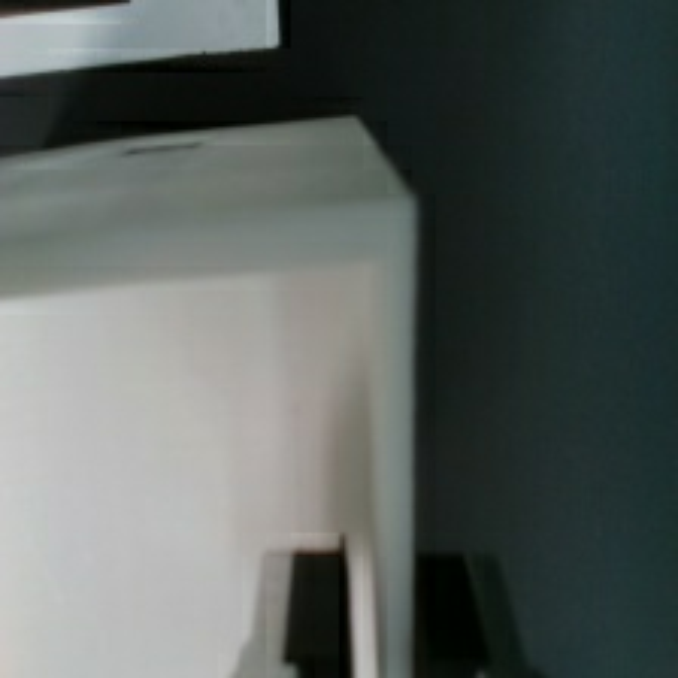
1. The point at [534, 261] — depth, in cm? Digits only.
18.5
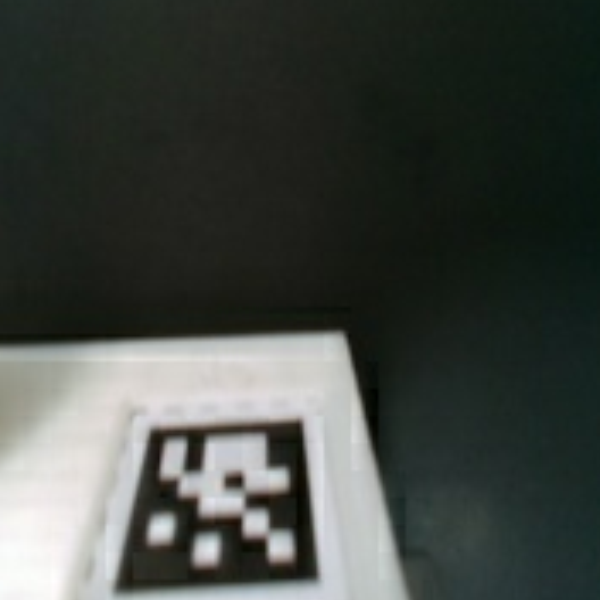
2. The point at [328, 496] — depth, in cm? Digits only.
6.3
